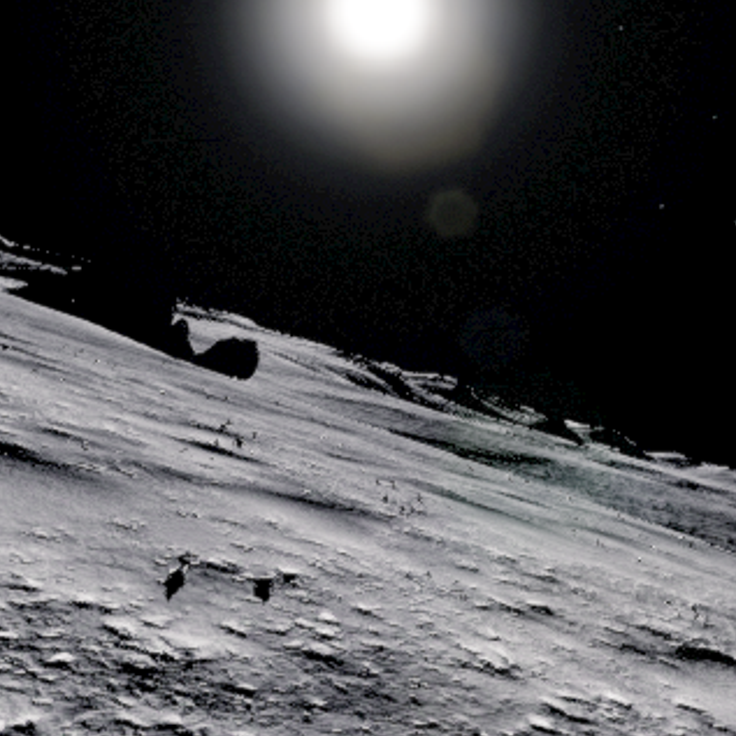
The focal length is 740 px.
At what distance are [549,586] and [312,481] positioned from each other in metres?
1.79

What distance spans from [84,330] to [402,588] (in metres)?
12.8

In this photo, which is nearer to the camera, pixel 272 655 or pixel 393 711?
pixel 393 711

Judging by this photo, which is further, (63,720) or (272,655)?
(272,655)

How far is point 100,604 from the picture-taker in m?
2.22

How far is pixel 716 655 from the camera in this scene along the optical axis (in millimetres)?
3635

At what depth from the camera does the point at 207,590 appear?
253cm

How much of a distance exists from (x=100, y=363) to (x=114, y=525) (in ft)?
22.6

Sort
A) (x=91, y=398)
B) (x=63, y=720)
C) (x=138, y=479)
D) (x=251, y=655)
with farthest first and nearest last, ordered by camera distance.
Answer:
(x=91, y=398)
(x=138, y=479)
(x=251, y=655)
(x=63, y=720)

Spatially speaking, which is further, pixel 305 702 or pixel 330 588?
pixel 330 588

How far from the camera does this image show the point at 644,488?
72633mm

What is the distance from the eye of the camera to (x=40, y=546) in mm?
2536

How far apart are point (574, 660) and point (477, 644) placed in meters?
0.43

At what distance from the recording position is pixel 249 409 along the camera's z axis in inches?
363

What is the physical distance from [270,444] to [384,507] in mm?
1794

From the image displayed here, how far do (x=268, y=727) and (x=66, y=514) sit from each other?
1.45m

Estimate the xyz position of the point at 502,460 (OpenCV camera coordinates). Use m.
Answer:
(13.28, 8.56, 71.20)

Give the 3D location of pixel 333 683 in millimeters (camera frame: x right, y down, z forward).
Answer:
(-67, 804, 2091)

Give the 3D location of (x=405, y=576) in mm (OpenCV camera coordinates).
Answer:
(194, 889, 3396)

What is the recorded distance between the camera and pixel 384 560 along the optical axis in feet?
11.8

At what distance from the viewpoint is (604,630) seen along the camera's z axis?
11.4 ft

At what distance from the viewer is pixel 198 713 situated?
5.82 ft

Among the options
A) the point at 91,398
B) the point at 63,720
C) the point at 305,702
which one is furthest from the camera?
the point at 91,398
